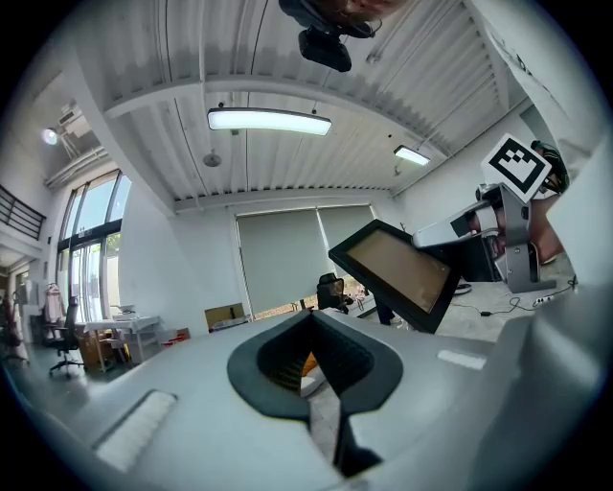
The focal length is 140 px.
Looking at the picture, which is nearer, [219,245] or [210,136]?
[210,136]

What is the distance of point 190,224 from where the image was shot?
2022mm

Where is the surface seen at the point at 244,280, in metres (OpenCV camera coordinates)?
(-1.042, 0.629, 2.210)

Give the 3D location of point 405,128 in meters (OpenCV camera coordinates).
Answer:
(1.358, -1.582, 1.469)

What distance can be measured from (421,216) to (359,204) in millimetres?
1812

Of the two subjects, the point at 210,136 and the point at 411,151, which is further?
the point at 411,151

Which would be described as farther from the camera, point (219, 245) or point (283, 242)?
point (283, 242)

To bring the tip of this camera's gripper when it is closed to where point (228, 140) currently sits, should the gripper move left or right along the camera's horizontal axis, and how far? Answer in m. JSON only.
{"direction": "left", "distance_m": 0.941}

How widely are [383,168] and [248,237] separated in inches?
121.92

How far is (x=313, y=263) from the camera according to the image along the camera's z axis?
9.051 feet

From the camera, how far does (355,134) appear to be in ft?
5.700

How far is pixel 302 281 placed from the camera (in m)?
2.580

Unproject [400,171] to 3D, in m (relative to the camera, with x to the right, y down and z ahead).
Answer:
(1.887, -1.450, 2.470)

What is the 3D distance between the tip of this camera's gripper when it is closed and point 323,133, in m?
1.679

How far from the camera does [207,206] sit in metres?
2.105

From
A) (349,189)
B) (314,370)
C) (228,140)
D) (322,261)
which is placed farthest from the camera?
(349,189)

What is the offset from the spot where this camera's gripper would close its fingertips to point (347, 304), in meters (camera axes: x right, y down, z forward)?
(0.729, 1.126, 2.441)

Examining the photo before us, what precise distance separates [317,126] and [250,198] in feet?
5.563

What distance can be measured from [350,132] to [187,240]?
9.768ft

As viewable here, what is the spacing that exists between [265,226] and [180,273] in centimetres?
165.0

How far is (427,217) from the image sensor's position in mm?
3187

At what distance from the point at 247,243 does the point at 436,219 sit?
4.456 metres

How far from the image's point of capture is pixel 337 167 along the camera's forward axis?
241.6 centimetres

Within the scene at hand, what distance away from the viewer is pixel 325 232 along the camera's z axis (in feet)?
9.988

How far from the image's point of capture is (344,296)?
262.8 cm

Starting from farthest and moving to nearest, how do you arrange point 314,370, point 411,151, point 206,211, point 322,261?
point 322,261
point 206,211
point 411,151
point 314,370

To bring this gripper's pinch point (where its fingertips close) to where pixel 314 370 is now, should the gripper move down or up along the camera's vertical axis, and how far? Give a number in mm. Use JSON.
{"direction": "down", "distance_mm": 1150}
